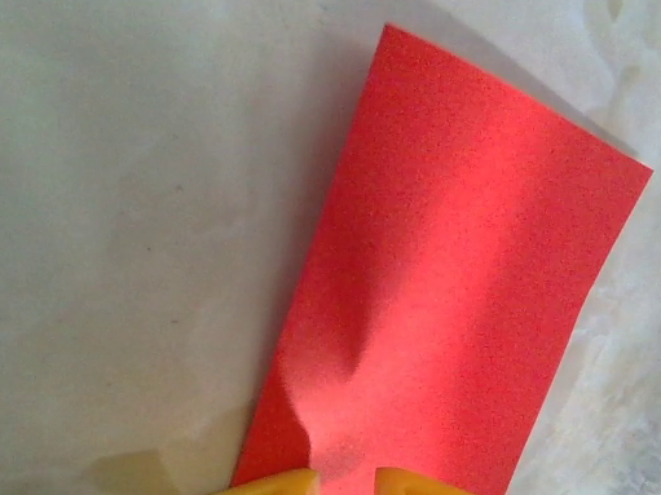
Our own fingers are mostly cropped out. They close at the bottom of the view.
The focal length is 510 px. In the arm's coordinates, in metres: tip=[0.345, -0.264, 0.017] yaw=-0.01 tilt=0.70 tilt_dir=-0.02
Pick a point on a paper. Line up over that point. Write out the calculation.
Paper: pixel (465, 288)
Where the gripper would land: (334, 483)
Error right in the picture ≈ 0.031 m
Error up in the picture ≈ 0.032 m
Picture right, in the arm's axes = (cos(yaw), sin(yaw)) = (cos(-0.01), sin(-0.01)) = (1.000, -0.010)
Picture up, in the arm's axes = (-sin(yaw), cos(yaw)) = (0.010, 1.000)
Move = error right * picture right + error up * picture up = 0.031 * (1.000, -0.010) + 0.032 * (0.010, 1.000) = (0.031, 0.032) m
Target = tip + move = (0.345, -0.264) + (0.031, 0.032) = (0.376, -0.232) m
Distance to move = sqrt(0.031^2 + 0.032^2) = 0.045 m
Lined up to begin with (within 0.02 m)? 0.045 >= 0.02, so no
